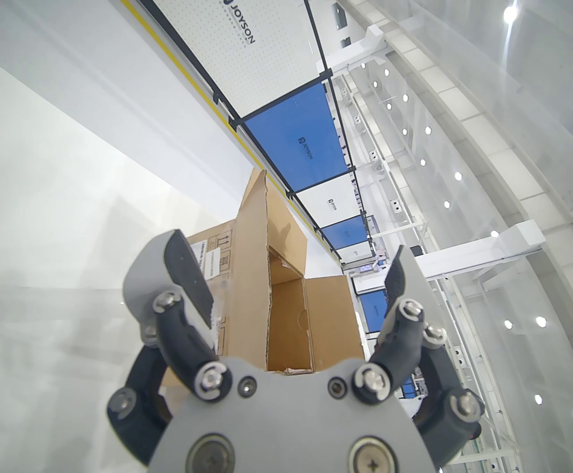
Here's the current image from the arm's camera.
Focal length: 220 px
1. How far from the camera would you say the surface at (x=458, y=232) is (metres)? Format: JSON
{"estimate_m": 5.843}
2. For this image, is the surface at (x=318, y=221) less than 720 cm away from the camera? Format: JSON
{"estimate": true}
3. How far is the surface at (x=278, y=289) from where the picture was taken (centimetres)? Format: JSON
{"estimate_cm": 60.4}
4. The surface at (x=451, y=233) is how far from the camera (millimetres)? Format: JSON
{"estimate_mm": 5975}
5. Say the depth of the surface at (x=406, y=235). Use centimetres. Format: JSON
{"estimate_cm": 648.0}
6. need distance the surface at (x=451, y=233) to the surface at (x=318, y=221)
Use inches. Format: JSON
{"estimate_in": 168.8}
